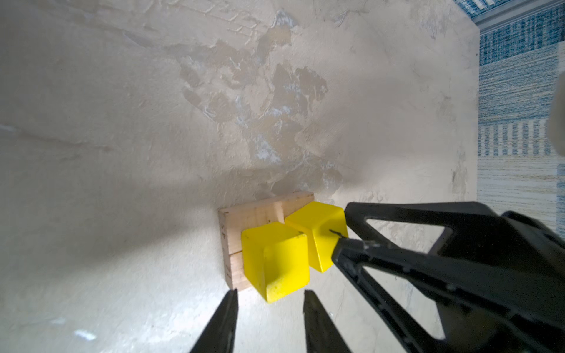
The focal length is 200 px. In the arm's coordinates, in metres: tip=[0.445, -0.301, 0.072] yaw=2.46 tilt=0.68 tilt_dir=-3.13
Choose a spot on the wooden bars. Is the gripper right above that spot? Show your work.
Wooden bars: pixel (254, 214)
Spot straight below the gripper: (254, 269)
Error right in the picture ~ 0.012 m
Error up in the picture ~ 0.021 m
Picture right, in the arm's axes = (cos(yaw), sin(yaw)) = (cos(2.46), sin(2.46)) = (-0.777, 0.630)
Picture up, in the arm's axes = (-sin(yaw), cos(yaw)) = (-0.630, -0.777)
Move = error right * picture right + error up * picture up = 0.012 * (-0.777, 0.630) + 0.021 * (-0.630, -0.777) = (-0.023, -0.009) m
New position = tip + move = (0.445, -0.301) + (-0.023, -0.009) = (0.422, -0.310) m
Length of the move = sqrt((-0.023)**2 + (-0.009)**2) = 0.025 m
Lined up (within 0.02 m)? 0.025 >= 0.02, so no
